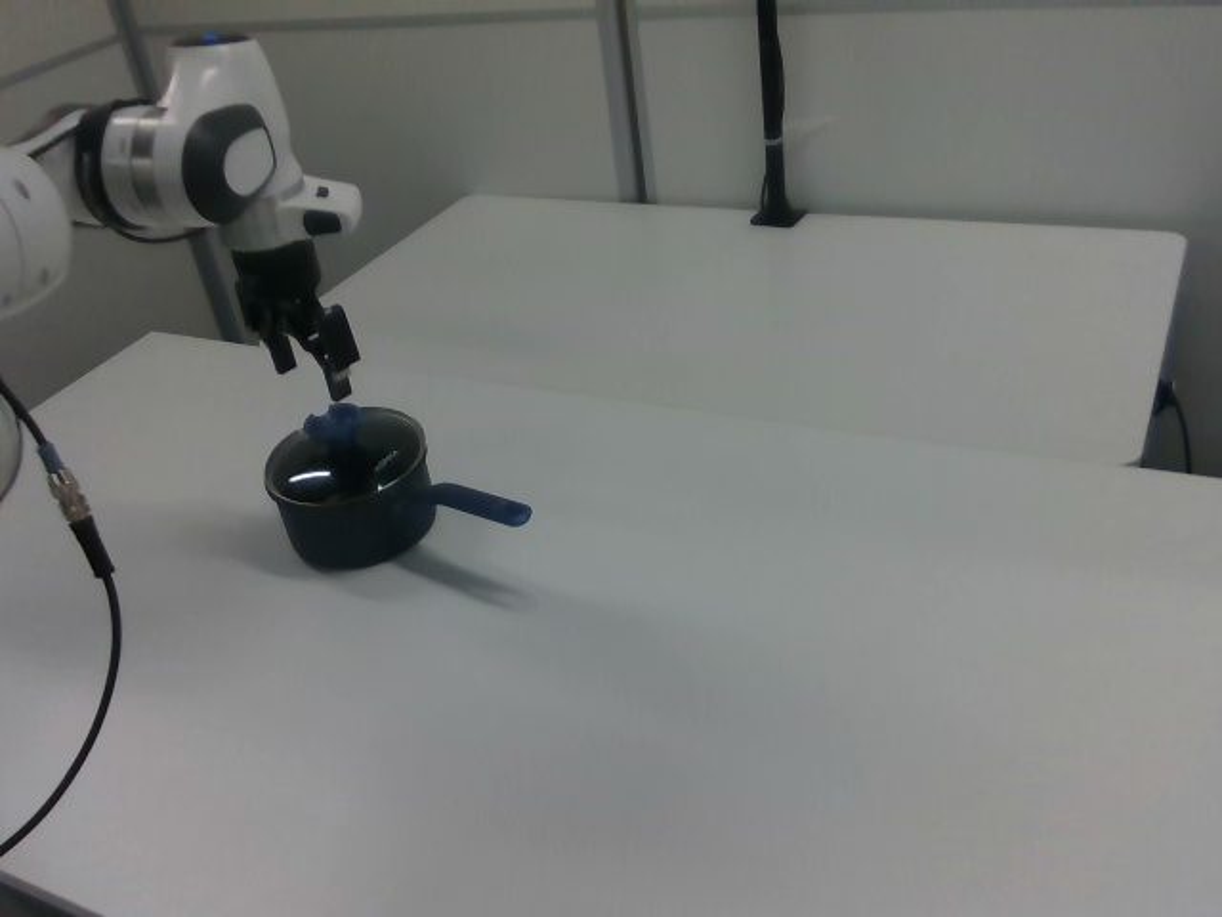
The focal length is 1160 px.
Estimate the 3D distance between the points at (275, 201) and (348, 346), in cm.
15.2
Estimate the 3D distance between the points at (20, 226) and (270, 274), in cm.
36.2
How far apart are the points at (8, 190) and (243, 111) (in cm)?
28.4
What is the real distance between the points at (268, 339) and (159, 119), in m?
0.30
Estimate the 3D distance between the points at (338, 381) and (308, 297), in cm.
8.8
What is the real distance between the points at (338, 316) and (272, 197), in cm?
12.5
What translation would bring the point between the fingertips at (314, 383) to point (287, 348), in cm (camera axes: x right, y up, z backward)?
-3.1, 3.6, -1.5
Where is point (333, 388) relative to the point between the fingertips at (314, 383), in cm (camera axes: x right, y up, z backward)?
2.9, -0.8, 4.2
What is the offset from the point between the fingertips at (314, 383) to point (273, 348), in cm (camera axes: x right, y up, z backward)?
-4.1, 3.5, -0.2
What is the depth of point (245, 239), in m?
1.03
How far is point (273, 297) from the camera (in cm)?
107.6
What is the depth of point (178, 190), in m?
0.91
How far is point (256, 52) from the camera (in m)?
0.97
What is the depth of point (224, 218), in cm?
94.5
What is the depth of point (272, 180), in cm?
101.4
